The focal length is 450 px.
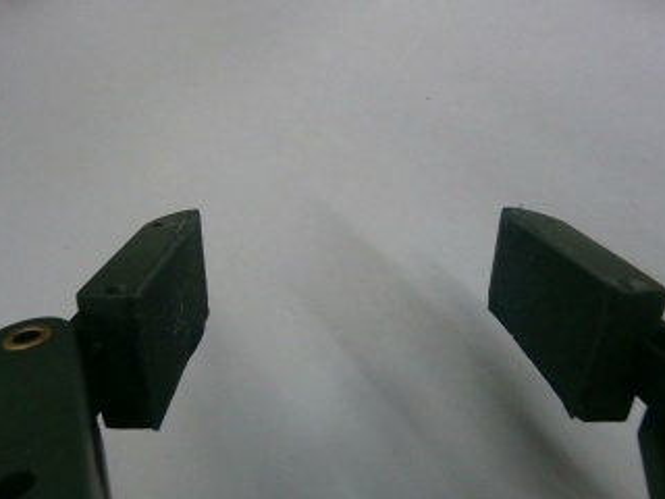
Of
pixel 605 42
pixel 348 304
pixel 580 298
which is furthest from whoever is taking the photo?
pixel 605 42

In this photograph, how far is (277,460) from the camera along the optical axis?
11.5 centimetres

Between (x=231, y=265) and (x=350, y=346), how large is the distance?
0.05 metres

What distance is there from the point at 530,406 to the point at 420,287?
0.04 metres

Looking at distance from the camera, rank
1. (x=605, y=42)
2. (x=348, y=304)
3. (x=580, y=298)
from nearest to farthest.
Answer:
1. (x=580, y=298)
2. (x=348, y=304)
3. (x=605, y=42)

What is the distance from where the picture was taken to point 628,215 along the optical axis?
0.12m

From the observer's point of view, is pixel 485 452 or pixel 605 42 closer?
pixel 485 452

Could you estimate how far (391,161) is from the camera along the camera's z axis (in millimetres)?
149

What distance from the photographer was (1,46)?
245 mm

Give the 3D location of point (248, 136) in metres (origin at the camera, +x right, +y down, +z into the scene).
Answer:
(-0.032, -0.043, 0.170)

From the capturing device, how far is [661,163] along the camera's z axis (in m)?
0.13

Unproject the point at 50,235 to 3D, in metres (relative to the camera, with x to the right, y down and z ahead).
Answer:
(-0.110, -0.005, 0.171)

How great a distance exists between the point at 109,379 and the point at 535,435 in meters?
0.09

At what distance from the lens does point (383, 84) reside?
16.5cm

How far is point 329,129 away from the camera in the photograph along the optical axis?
6.35 inches

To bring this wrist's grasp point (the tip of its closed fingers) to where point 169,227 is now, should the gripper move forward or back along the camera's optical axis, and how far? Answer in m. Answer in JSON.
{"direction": "back", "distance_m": 0.022}

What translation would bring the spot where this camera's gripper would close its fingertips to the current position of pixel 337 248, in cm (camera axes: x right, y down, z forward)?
(-0.3, -0.7, 2.7)

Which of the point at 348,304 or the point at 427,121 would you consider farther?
the point at 427,121

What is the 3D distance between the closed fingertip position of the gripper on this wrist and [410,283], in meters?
0.02

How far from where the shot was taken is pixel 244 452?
0.388ft

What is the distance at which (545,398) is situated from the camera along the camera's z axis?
108 mm

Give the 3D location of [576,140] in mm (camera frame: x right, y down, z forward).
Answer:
(73, -33, 137)

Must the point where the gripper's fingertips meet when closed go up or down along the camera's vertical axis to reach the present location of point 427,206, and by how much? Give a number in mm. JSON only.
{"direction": "up", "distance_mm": 19}

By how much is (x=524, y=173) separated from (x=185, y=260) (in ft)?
0.33

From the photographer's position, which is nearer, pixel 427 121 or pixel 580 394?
pixel 580 394

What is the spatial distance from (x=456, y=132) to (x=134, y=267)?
112mm
